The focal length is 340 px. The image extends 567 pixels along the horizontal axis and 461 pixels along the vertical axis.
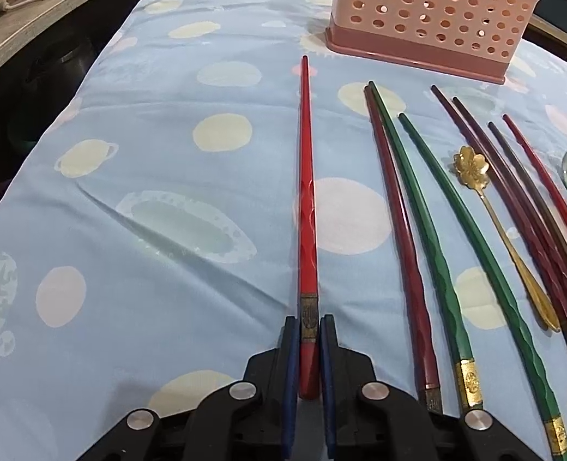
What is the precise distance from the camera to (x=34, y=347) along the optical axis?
4.43 inches

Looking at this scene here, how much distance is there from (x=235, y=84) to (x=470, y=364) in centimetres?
21.9

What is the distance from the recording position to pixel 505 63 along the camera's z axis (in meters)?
0.245

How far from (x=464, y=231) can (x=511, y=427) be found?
0.332 feet

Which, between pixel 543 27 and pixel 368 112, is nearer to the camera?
pixel 368 112

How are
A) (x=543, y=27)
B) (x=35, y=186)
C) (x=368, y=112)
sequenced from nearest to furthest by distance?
(x=35, y=186) < (x=368, y=112) < (x=543, y=27)

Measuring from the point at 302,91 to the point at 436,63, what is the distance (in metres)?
0.141

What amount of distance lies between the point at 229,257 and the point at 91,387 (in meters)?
0.081

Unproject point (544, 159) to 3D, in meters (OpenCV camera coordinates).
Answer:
(0.200, -0.057, 0.197)

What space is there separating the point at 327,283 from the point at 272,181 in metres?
0.060

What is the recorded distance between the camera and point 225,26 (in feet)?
0.937

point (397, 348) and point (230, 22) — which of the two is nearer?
point (397, 348)

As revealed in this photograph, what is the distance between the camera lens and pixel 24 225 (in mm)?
148

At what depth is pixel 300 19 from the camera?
30.0 centimetres

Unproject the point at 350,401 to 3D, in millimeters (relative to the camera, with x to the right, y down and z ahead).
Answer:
(16, 41, 73)

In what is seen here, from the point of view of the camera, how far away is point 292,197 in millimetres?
162

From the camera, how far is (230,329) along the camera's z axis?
0.409 feet

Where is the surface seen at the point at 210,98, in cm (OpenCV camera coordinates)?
(-5.0, -8.8, 20.9)

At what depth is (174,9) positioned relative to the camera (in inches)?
12.70

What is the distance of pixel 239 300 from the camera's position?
131mm

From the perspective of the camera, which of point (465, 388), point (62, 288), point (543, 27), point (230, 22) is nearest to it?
point (465, 388)

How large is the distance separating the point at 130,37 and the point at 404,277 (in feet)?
1.116

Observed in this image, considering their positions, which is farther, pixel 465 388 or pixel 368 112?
pixel 368 112
